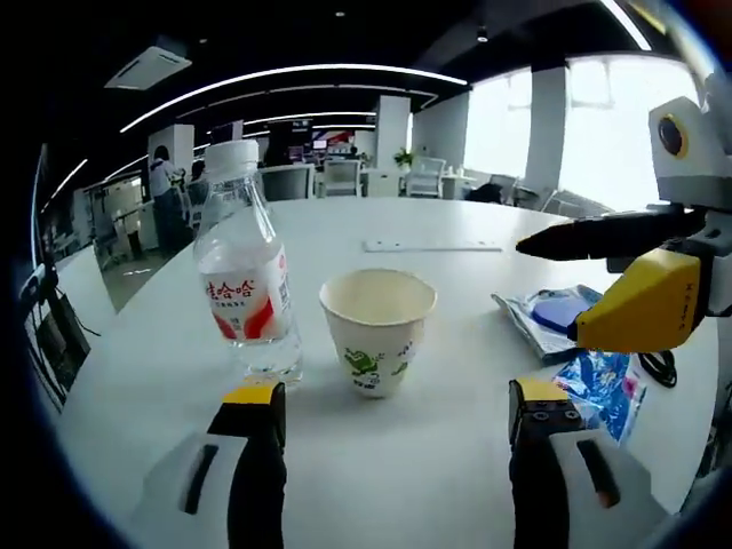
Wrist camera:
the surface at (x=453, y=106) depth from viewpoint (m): 3.93
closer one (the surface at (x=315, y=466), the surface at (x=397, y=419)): surface at (x=315, y=466)
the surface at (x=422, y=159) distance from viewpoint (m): 2.93
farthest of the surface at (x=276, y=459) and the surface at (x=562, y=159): surface at (x=562, y=159)
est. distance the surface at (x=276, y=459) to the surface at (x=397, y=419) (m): 0.11
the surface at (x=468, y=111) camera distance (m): 3.53
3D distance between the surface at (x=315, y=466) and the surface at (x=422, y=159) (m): 3.35
